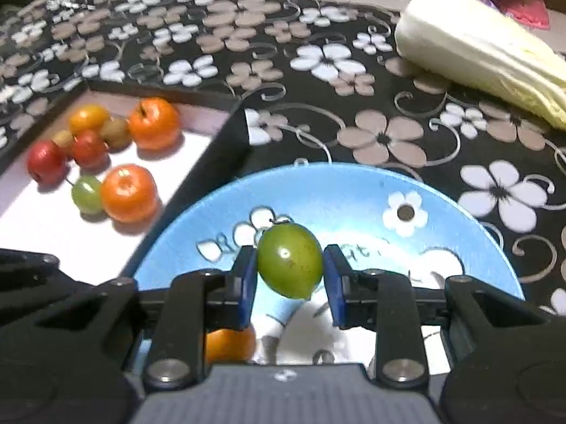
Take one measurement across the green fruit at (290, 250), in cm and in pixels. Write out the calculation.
True size ≈ 2.9 cm
Opposite edges: (290, 222), (290, 297)
Size in pixels = 297 - 222 = 75 px
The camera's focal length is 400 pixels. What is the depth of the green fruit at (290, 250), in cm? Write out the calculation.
Distance = focal length · true size / size in pixels = 400 · 2.9 / 75 = 15.5 cm
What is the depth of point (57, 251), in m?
0.248
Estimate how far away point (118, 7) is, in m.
0.587
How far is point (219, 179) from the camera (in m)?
0.278
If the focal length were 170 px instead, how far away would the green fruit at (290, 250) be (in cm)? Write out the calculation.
Distance = focal length · true size / size in pixels = 170 · 2.9 / 75 = 6.6 cm
